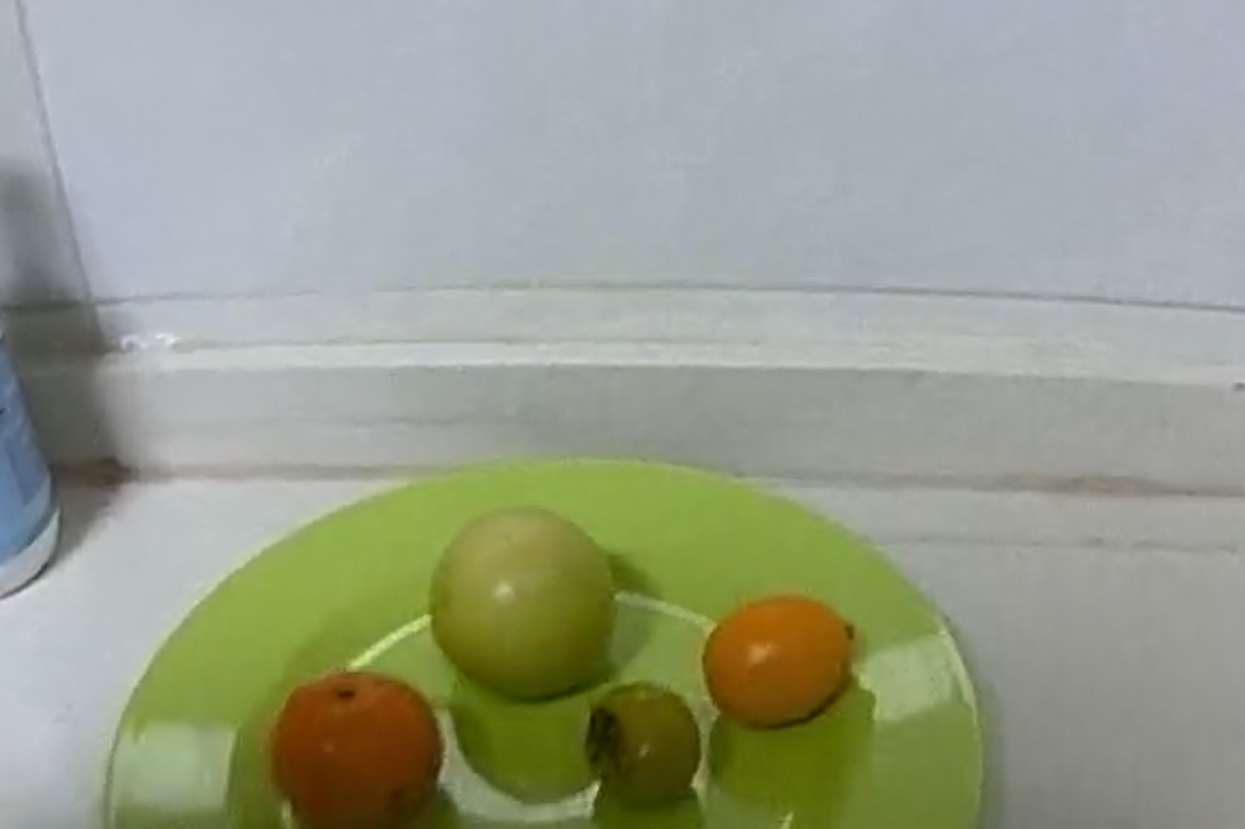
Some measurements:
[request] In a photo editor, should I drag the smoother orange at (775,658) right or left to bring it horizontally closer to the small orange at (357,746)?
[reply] left
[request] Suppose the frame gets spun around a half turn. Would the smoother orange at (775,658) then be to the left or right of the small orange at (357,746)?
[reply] left
